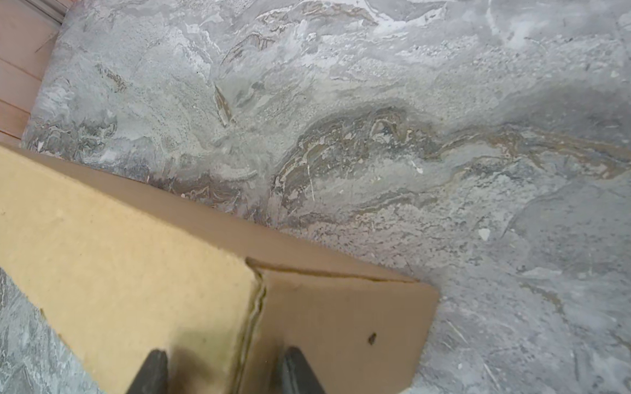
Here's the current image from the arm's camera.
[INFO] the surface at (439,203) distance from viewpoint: 0.238 metres
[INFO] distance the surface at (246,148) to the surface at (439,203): 0.156 metres
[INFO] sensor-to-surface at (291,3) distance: 0.334 metres
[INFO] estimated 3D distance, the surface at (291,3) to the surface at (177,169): 0.186 metres
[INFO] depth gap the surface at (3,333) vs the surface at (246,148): 0.108 metres
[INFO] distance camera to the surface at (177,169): 0.348 metres
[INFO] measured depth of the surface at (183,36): 0.403 metres
